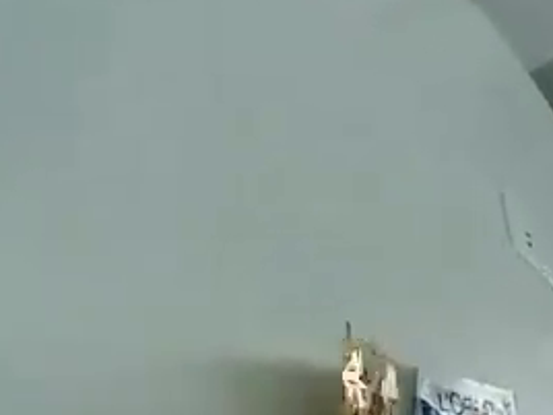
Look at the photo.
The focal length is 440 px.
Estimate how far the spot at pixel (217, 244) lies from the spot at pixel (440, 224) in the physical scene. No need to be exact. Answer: 6 inches
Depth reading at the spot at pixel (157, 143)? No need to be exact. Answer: 6 inches
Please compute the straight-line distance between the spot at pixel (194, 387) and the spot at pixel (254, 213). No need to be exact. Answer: 3 inches
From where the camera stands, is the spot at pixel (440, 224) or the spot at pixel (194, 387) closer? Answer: the spot at pixel (194, 387)
